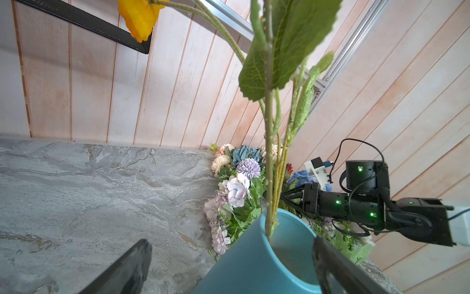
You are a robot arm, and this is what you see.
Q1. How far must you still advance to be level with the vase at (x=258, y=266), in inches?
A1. 0.7 inches.

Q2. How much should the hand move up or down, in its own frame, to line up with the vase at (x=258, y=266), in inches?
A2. 1.8 inches down.

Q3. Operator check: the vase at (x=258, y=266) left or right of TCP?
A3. Right.

